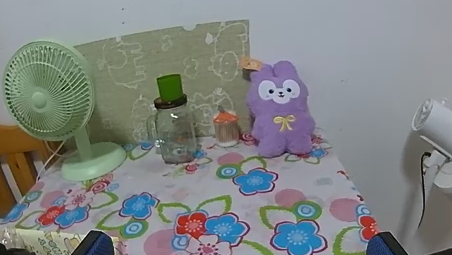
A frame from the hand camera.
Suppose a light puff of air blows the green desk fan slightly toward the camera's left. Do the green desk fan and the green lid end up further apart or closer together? Further apart.
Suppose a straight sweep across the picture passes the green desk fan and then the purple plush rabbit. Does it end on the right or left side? Right.
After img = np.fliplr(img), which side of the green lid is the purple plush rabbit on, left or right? Left.
